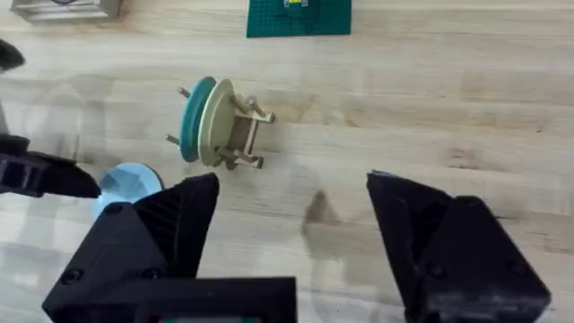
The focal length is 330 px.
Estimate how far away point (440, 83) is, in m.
0.450
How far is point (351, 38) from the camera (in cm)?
48.7
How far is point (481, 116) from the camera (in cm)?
43.3
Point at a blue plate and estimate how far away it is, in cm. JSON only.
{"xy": [204, 86], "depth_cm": 39.6}
